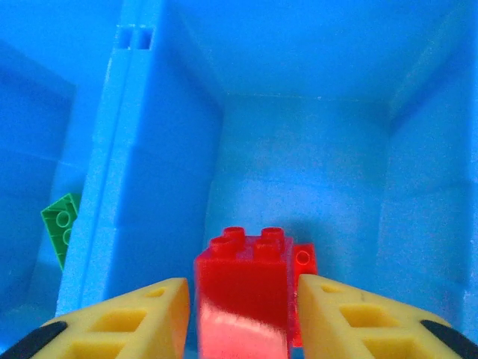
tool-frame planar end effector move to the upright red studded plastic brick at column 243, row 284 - Left by 0 mm / up by 3 mm
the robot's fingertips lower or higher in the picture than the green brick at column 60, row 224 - Lower
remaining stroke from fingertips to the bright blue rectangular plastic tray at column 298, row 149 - 142 mm
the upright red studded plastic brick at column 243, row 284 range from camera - 92 mm
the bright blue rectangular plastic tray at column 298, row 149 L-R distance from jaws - Right by 44 mm
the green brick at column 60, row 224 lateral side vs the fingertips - Left
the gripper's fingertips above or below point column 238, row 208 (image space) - Below
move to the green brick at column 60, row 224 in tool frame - Left by 145 mm / down by 60 mm / forward by 126 mm
